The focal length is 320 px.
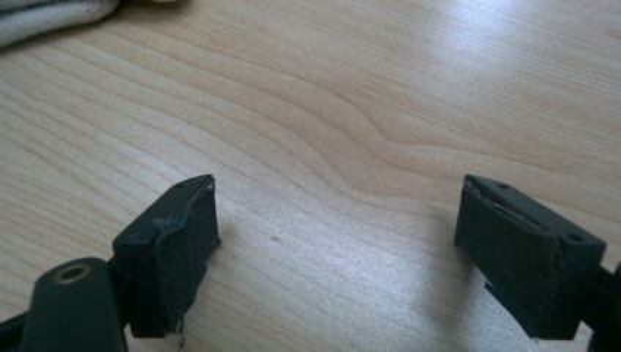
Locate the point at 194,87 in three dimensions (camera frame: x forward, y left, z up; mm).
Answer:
(136, 50, 38)

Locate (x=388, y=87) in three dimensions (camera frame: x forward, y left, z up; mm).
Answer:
(138, -34, 38)

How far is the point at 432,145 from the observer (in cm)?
12.4

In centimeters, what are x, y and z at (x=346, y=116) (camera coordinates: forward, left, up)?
(12.9, -1.5, 2.4)

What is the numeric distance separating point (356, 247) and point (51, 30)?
0.17 meters

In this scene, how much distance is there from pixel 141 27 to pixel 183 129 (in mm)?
70

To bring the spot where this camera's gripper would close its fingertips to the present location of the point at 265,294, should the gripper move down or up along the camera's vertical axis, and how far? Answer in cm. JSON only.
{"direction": "down", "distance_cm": 2.9}

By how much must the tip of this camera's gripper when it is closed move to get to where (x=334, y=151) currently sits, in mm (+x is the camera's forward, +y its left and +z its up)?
(9, -1, 16)

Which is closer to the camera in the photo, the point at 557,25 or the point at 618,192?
the point at 618,192

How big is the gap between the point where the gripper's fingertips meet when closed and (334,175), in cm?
0.8

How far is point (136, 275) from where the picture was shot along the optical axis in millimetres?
60

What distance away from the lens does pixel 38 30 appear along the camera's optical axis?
0.15 m

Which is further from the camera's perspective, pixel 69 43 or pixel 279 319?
pixel 69 43

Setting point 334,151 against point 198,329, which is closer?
point 198,329

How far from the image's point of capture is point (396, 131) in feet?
0.41

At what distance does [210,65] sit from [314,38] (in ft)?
0.16

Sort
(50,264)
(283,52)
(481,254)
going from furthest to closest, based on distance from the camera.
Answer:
(283,52)
(50,264)
(481,254)

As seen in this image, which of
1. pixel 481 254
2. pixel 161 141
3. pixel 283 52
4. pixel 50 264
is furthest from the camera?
pixel 283 52

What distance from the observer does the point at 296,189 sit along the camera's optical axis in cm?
11.4

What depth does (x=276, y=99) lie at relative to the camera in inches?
5.25

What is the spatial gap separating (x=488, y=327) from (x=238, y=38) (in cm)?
15.1

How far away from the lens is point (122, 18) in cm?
15.7

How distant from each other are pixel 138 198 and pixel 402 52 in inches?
5.03

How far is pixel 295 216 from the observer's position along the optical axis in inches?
4.28

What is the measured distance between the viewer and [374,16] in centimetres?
16.0

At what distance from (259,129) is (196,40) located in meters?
0.06

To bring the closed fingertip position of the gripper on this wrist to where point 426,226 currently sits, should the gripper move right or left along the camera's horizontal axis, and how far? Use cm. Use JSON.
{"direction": "right", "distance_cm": 3.1}
